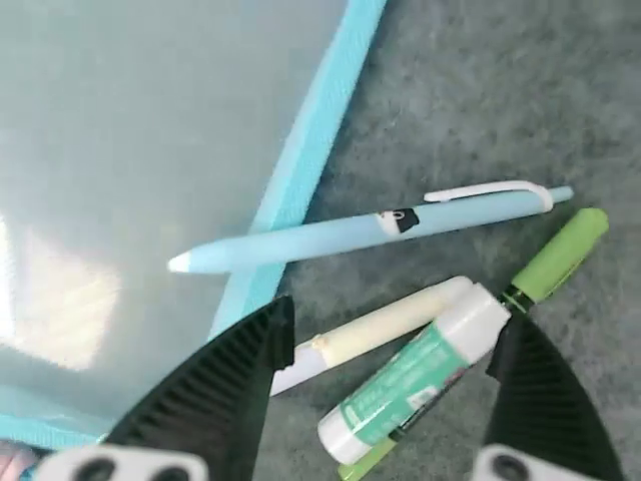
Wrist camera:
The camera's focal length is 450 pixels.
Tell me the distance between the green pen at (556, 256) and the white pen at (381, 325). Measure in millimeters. 70 mm or so.
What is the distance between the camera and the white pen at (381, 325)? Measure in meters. I'd estimate 0.173 m.
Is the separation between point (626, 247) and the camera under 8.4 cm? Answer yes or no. no
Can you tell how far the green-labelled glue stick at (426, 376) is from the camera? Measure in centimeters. 16.2 cm or so.
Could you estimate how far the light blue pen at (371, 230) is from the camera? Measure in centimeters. It's roughly 15.6 cm from the lens.
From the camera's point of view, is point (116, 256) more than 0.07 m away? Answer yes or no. yes
